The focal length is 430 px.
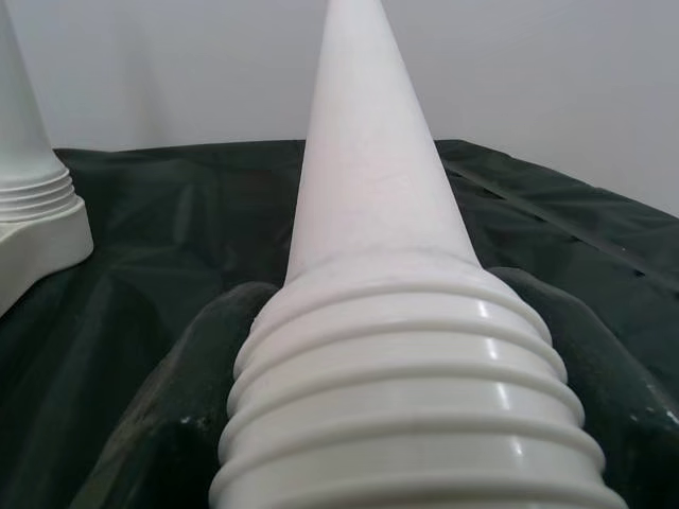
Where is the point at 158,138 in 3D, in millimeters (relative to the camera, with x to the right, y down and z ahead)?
(-196, -120, 465)

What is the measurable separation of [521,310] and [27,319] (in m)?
0.227

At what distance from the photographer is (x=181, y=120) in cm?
46.6

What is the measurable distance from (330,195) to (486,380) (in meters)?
0.040

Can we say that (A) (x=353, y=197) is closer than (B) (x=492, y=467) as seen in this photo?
No

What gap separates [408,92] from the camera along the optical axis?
0.120 m

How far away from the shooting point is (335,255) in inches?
2.61

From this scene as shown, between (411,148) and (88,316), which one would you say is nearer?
(411,148)

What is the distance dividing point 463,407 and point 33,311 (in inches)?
9.09

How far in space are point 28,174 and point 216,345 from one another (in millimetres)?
236

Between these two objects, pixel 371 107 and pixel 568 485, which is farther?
pixel 371 107

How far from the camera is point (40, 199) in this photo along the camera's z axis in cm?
24.1

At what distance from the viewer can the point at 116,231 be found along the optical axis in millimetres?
299

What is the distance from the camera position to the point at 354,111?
101 mm

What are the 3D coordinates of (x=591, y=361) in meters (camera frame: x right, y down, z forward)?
(0.037, 0.017, 0.063)

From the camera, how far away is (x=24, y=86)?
0.797 feet

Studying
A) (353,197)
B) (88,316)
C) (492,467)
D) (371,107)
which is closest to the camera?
(492,467)

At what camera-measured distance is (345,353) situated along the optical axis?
5.7 cm

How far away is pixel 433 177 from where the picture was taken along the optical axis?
0.279 ft

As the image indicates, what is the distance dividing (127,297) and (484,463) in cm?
21.6

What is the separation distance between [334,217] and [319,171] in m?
0.018

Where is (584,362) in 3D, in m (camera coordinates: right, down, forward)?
(0.036, 0.017, 0.064)

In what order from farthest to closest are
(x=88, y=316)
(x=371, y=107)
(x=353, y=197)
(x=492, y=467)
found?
(x=88, y=316) > (x=371, y=107) > (x=353, y=197) > (x=492, y=467)
